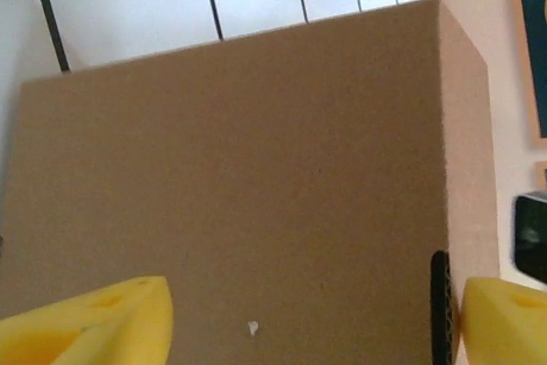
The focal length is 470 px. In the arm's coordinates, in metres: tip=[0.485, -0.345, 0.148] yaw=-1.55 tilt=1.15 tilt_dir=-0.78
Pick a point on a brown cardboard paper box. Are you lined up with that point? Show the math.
Brown cardboard paper box: at (289, 171)
Where the gripper would land if it went straight down: (19, 273)
Gap right in the image ≈ 0.007 m
Gap up in the image ≈ 0.028 m
Image right, in the arm's axes = (cos(yaw), sin(yaw)) = (cos(-1.55), sin(-1.55)) = (0.021, -1.000)
Image up, in the arm's axes = (-sin(yaw), cos(yaw)) = (1.000, 0.021)
Move = gap right * image right + gap up * image up = 0.007 * (0.021, -1.000) + 0.028 * (1.000, 0.021) = (0.028, -0.006) m
Goal = tip + move = (0.485, -0.345) + (0.028, -0.006) = (0.513, -0.351) m
Length of the move = sqrt(0.028^2 + (-0.006)^2) = 0.029 m
Lined up (within 0.02 m)? 0.029 >= 0.02, so no
